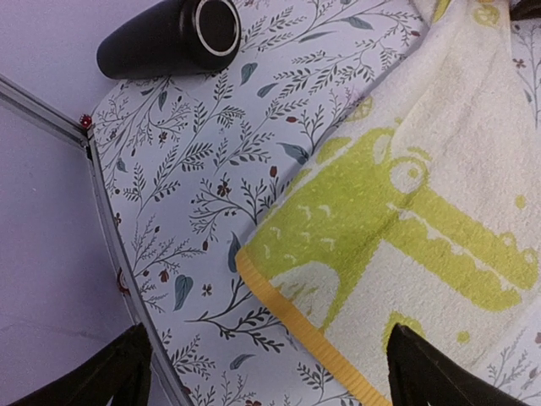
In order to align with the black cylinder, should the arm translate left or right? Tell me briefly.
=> Left for the black cylinder.
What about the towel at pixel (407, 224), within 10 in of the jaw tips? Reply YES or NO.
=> YES
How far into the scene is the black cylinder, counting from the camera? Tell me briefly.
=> 9.1 in or so.
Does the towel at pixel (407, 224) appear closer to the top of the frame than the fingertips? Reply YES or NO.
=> YES.
